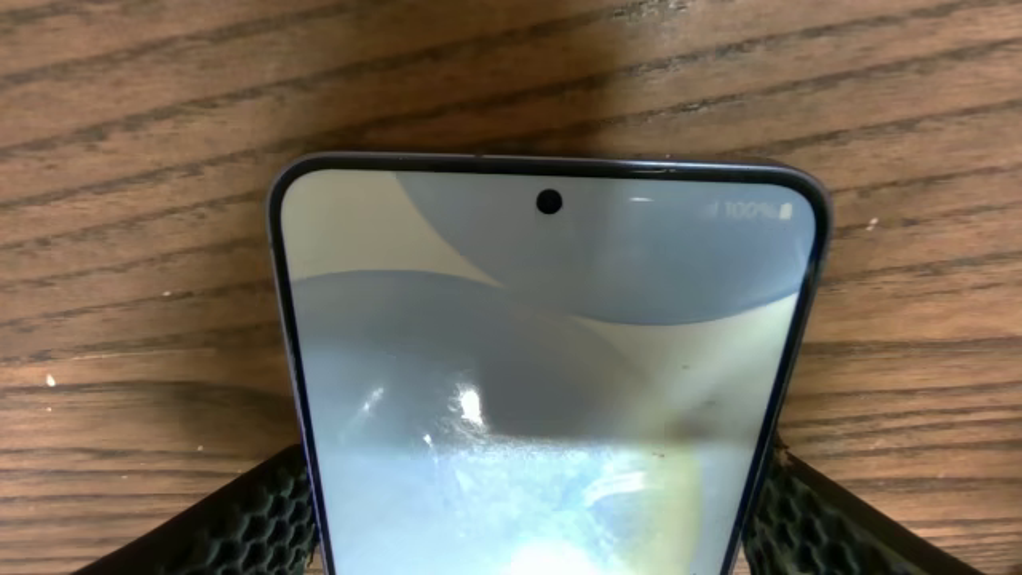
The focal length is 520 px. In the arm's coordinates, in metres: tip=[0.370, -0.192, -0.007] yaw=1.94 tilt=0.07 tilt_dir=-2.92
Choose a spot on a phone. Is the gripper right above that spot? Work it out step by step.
Phone: at (545, 305)
Spot straight below the gripper: (507, 472)
Error right in the image ≈ 0.005 m
Error up in the image ≈ 0.036 m
Image right, in the arm's axes = (cos(yaw), sin(yaw)) = (cos(1.94), sin(1.94)) = (-0.361, 0.933)
Image up, in the arm's axes = (-sin(yaw), cos(yaw)) = (-0.933, -0.361)
Move = error right * image right + error up * image up = 0.005 * (-0.361, 0.933) + 0.036 * (-0.933, -0.361) = (-0.035, -0.008) m
New position = tip + move = (0.370, -0.192) + (-0.035, -0.008) = (0.335, -0.200) m
Length of the move = sqrt((-0.035)^2 + (-0.008)^2) = 0.036 m
Lined up (within 0.02 m)? 0.036 >= 0.02, so no
